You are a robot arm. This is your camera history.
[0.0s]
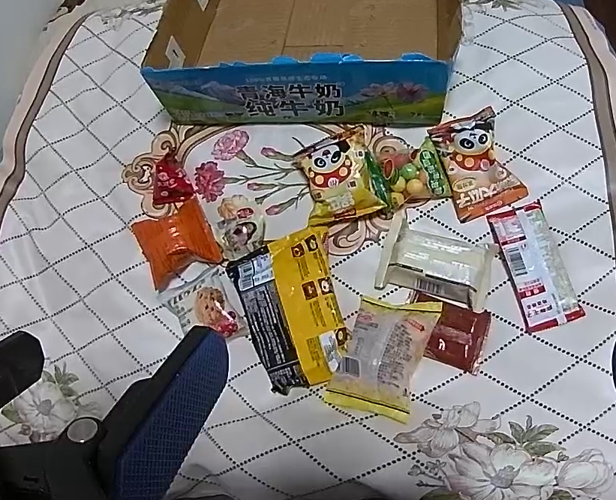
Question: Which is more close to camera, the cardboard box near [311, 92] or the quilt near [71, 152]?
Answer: The cardboard box

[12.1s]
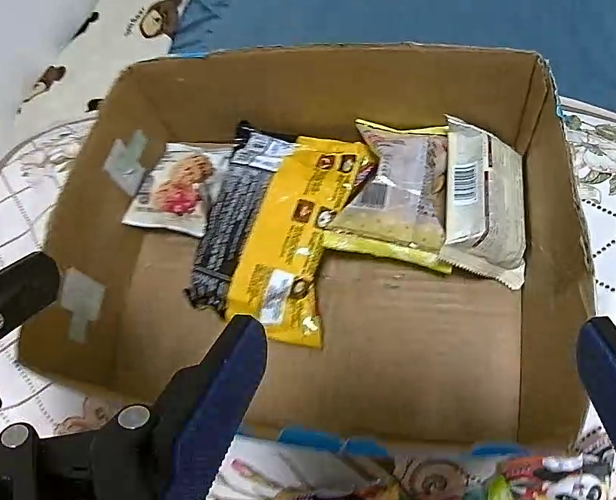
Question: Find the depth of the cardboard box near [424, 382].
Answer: 11.8 inches

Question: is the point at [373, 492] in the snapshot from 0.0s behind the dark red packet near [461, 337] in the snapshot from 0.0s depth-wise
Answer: No

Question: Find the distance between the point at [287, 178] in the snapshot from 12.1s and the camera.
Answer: 13.6 inches

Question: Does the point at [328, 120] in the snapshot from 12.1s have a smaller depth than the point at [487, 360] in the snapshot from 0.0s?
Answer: Yes

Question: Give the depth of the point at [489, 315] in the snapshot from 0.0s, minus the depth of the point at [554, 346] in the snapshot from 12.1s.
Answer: 8.0 inches

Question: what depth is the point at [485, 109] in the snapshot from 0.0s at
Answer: 19.6 inches

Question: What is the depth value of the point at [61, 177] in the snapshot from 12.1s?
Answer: 17.7 inches

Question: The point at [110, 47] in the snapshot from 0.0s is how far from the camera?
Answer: 25.3 inches

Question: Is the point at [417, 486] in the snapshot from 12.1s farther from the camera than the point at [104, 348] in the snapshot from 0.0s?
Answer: No

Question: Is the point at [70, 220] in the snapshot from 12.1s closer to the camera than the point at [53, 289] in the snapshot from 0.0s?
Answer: Yes

